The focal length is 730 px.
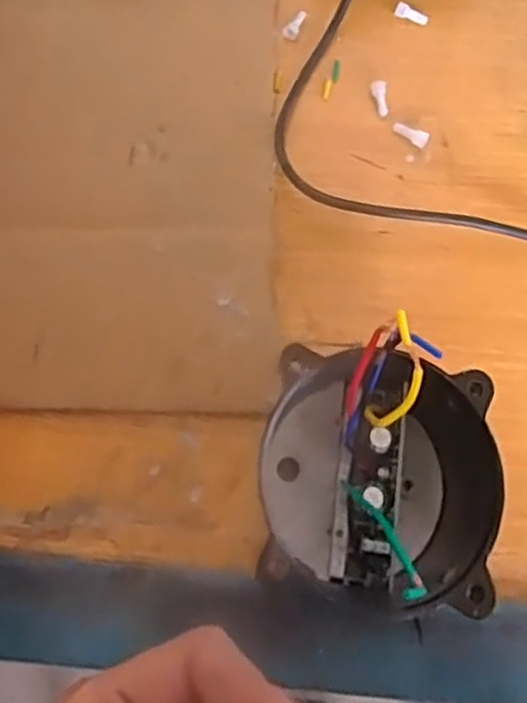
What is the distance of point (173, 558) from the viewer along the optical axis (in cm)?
36.4

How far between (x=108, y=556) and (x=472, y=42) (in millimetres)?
340

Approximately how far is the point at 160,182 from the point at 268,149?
6.3cm

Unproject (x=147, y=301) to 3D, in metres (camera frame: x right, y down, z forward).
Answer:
(-0.060, -0.028, 0.380)

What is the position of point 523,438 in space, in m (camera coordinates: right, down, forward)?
(0.126, 0.038, 0.370)

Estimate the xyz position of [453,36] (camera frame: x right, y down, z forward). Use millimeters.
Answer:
(116, -190, 410)

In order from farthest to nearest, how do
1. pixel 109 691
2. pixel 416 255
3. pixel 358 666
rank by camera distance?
pixel 416 255, pixel 358 666, pixel 109 691

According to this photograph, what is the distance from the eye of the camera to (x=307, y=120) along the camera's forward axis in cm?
39.7

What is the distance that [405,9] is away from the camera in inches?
16.03

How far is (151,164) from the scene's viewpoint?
0.393m

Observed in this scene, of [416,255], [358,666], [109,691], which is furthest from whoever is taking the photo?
[416,255]

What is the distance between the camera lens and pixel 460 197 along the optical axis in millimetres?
388

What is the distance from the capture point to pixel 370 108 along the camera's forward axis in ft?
1.311

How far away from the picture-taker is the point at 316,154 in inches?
15.43

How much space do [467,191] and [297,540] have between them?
196 millimetres

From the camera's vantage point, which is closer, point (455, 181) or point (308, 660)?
point (308, 660)

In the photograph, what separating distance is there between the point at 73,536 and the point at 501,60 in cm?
34.3

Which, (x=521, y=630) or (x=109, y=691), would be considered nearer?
(x=109, y=691)

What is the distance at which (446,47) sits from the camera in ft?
1.342

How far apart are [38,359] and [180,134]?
0.142m

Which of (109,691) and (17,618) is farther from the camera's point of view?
(17,618)

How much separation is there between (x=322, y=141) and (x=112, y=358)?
16.2 cm

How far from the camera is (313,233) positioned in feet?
1.257
